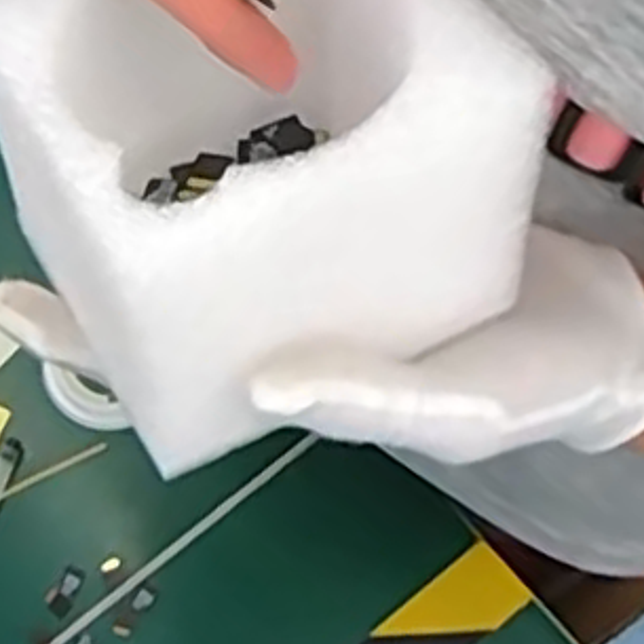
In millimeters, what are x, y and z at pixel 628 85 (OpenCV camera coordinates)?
(73, -57, 311)

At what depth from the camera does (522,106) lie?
25.8 centimetres

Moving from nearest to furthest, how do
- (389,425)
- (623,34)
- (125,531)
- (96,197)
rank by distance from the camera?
(96,197) < (389,425) < (623,34) < (125,531)

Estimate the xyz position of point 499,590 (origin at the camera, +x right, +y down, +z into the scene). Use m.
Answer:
(0.092, 0.142, 0.660)

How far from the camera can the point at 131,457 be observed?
66.0 cm

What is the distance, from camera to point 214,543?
653 millimetres

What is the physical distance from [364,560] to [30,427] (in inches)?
7.71

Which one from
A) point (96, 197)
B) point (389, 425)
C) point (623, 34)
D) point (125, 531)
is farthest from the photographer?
point (125, 531)

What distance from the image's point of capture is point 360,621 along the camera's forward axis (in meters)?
0.65

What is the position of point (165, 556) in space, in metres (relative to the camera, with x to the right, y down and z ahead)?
(-0.084, 0.127, 0.649)

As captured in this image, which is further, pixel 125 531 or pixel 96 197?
pixel 125 531

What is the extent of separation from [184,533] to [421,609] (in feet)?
0.43

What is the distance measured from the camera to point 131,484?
2.154 feet

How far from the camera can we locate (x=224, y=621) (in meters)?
0.64

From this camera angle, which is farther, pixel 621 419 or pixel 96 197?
pixel 621 419

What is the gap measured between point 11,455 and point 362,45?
41.0cm

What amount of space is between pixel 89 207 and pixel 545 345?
13.0cm

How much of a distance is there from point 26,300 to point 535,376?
132mm

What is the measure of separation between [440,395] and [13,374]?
16.84 inches

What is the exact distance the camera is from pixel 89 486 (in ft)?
2.14

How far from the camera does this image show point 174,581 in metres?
0.64

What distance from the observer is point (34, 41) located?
0.876 ft
